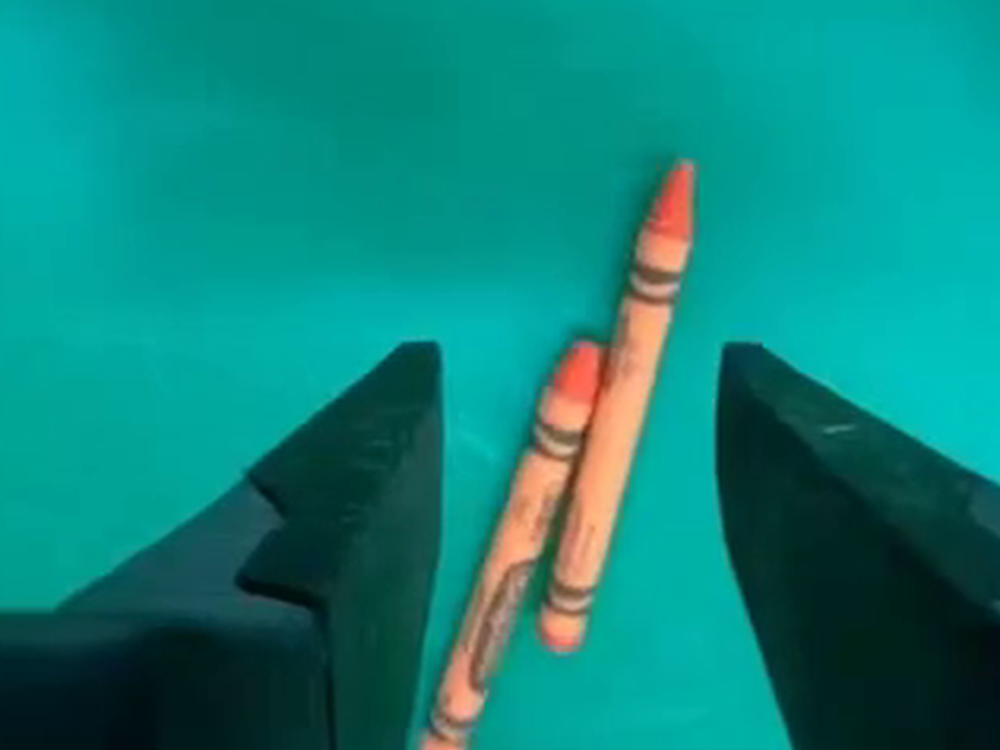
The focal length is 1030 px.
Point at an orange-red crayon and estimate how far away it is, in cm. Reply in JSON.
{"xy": [669, 232], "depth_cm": 17.1}
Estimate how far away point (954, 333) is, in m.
0.182
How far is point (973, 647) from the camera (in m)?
0.062
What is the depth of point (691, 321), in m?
0.180
